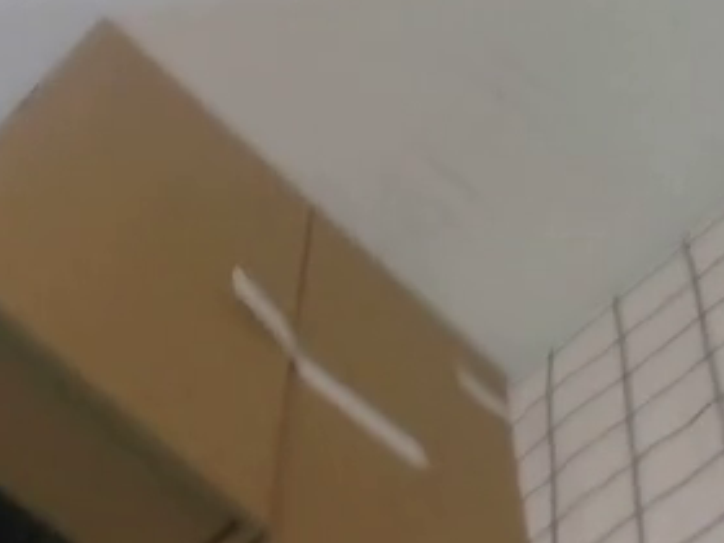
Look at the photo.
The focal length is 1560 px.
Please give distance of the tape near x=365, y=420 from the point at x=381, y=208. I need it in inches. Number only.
7.1

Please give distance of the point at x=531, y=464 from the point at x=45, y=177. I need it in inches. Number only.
11.2

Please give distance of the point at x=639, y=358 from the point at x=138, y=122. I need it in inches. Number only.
9.7

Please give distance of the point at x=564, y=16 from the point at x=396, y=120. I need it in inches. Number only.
3.7

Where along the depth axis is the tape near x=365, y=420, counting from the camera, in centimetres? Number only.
60.8

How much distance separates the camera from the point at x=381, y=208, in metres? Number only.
0.765

